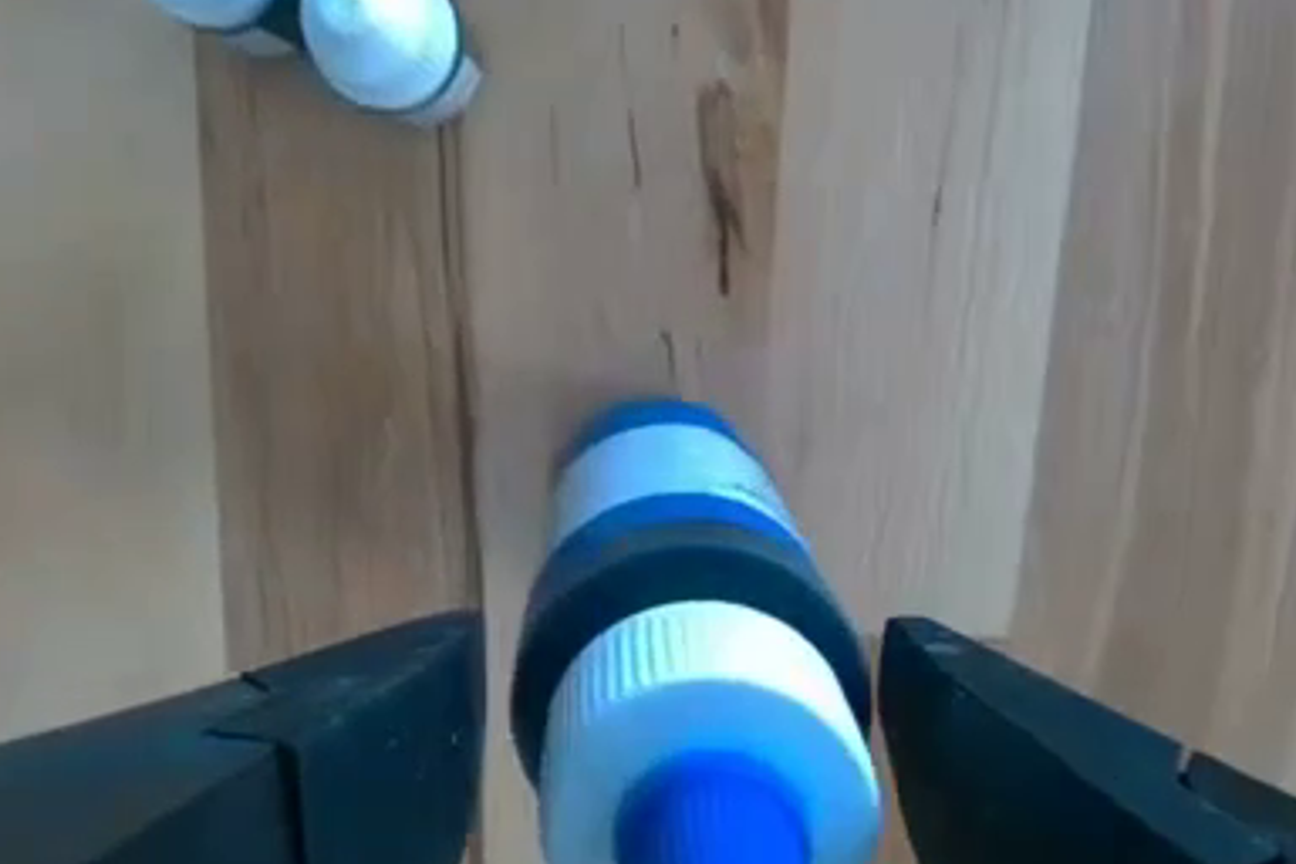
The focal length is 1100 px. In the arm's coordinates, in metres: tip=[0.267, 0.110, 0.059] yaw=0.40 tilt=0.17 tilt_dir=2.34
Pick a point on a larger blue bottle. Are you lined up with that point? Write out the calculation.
Larger blue bottle: at (656, 703)
Spot straight below the gripper: (701, 658)
Error right in the picture ≈ -0.005 m
Error up in the picture ≈ 0.007 m, after correcting for the viewing angle (in raw pixels, the point is below the landing spot)
Picture right, in the arm's axes = (cos(yaw), sin(yaw)) = (cos(0.40), sin(0.40)) = (0.921, 0.389)
Picture up, in the arm's axes = (-sin(yaw), cos(yaw)) = (-0.389, 0.921)
Move = error right × picture right + error up × picture up = -0.005 × (0.921, 0.389) + 0.007 × (-0.389, 0.921) = (-0.007, 0.005) m
New position = tip + move = (0.267, 0.110) + (-0.007, 0.005) = (0.260, 0.115) m
Length of the move = √((-0.007)² + 0.005²) = 0.009 m
Lined up (within 0.02 m)? 0.009 < 0.02, so yes
